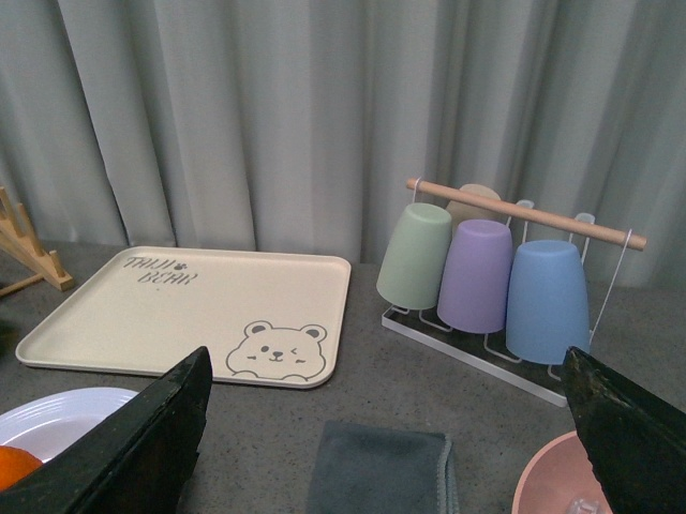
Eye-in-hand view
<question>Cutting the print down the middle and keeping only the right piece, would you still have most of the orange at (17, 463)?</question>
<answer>No</answer>
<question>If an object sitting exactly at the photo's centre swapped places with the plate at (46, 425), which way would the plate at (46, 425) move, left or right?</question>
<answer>Right</answer>
